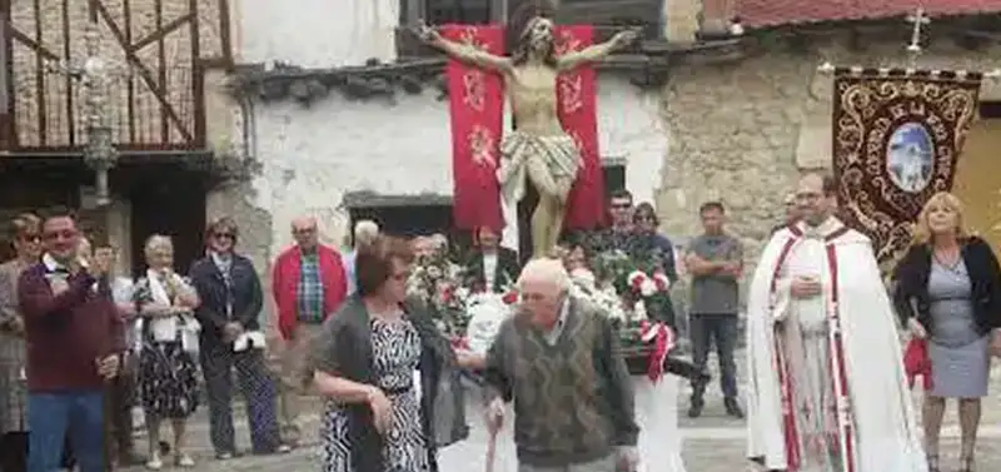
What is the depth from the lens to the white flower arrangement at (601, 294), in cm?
963.3
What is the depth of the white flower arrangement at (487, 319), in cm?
956.2
